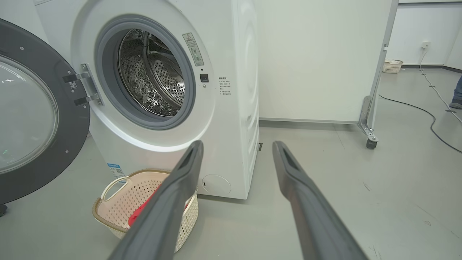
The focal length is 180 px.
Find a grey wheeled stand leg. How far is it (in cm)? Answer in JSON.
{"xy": [371, 144], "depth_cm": 92.7}
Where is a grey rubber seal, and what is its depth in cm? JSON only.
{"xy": [156, 122], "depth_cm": 62.1}
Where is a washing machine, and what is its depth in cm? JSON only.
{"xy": [185, 101], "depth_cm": 54.2}
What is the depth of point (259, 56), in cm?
102.2
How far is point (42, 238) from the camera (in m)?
0.64
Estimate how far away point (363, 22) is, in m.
0.81
